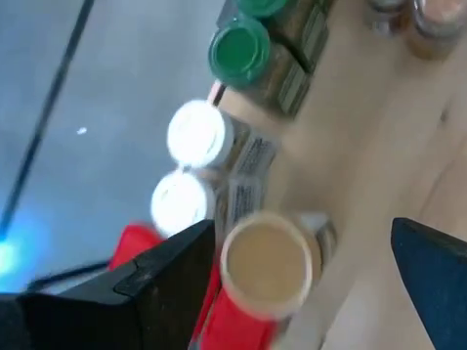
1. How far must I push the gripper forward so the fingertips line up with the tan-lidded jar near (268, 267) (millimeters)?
Roughly 59 mm.
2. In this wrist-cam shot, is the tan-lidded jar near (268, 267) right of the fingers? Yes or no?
no
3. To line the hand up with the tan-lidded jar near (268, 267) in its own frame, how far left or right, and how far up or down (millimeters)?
Left 12 mm and down 57 mm.
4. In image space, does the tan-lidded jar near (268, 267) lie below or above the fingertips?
Below.
